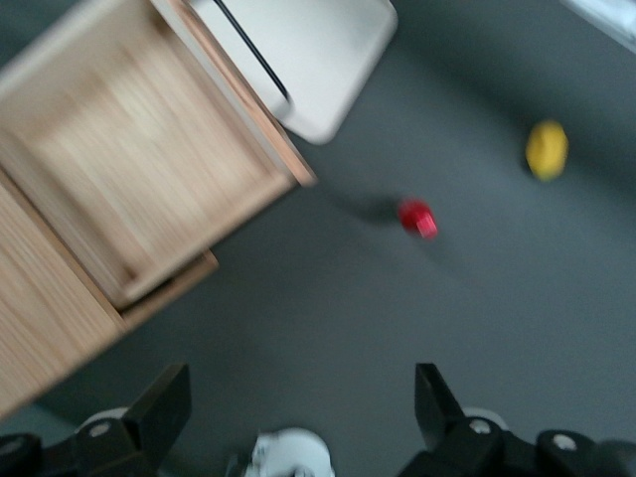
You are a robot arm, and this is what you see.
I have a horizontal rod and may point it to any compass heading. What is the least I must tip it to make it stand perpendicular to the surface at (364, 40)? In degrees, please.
90 degrees
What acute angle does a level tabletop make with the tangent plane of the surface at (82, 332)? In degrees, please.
7 degrees
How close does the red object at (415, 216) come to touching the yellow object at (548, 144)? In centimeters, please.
18.1 cm
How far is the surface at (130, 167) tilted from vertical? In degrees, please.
86 degrees
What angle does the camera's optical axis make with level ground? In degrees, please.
78 degrees
